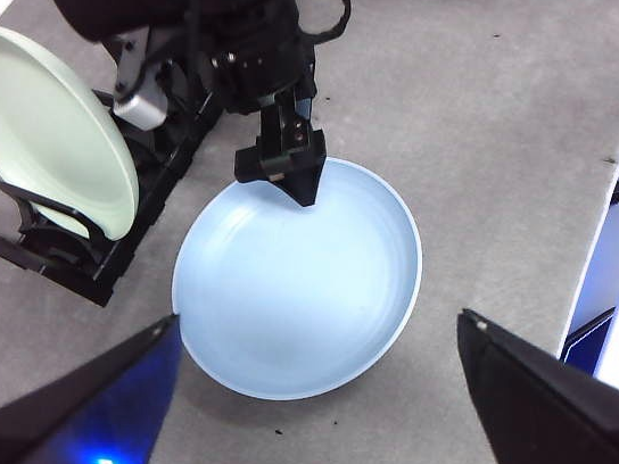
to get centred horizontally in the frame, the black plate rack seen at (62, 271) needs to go right.
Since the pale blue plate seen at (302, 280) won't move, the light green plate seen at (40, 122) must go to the right in the image to meet it.
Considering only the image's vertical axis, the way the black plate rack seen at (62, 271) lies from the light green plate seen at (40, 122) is down.
